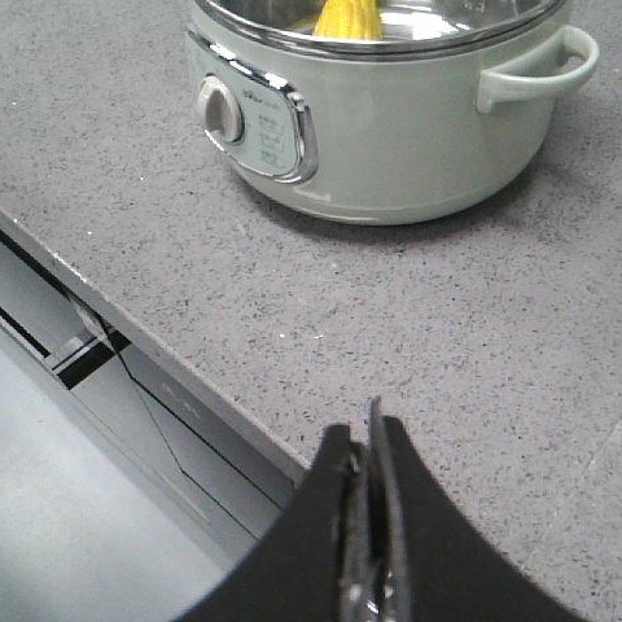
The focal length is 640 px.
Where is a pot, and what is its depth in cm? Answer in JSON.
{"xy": [402, 128], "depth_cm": 34.8}
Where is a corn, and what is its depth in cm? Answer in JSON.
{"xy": [336, 25], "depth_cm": 42.5}
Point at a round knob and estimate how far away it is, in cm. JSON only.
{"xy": [218, 106], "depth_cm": 37.0}
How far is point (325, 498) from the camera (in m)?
0.09
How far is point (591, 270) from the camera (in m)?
0.41
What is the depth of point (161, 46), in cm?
58.7
